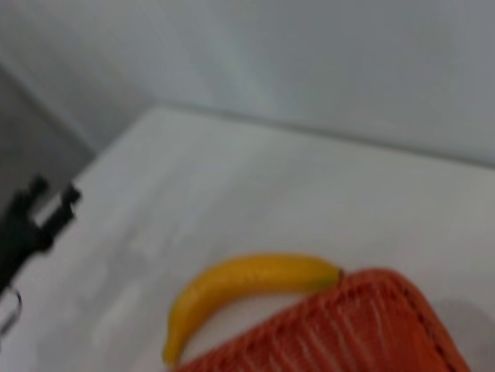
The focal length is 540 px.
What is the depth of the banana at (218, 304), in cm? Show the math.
True size ≈ 15.9 cm
Opposite edges: (167, 331), (310, 256)
Size in pixels = √((310 − 167)² + (331 − 256)²) = 161 px
Depth = focal length × true size / size in pixels = 540 × 15.9 / 161 = 53.3 cm
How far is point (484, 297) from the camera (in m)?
0.409
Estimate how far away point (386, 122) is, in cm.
54.5
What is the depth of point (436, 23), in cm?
40.8
